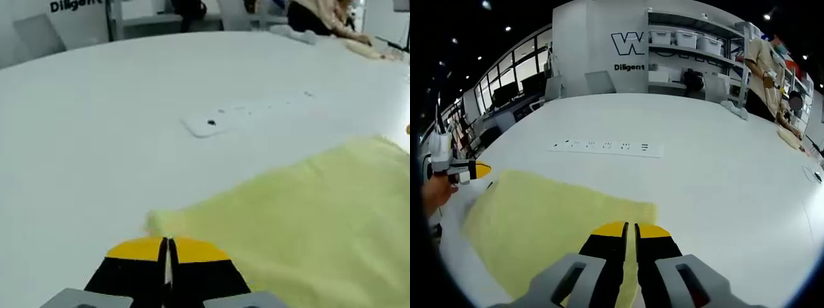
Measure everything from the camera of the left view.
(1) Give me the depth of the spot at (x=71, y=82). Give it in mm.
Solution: 393 mm.
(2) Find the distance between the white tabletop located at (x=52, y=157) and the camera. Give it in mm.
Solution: 223 mm.
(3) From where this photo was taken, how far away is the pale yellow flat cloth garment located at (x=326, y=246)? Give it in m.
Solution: 0.158 m.
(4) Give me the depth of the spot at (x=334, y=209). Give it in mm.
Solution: 188 mm.
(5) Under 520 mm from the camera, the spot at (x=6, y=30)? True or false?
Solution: False.
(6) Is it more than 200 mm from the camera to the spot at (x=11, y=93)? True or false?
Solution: True.
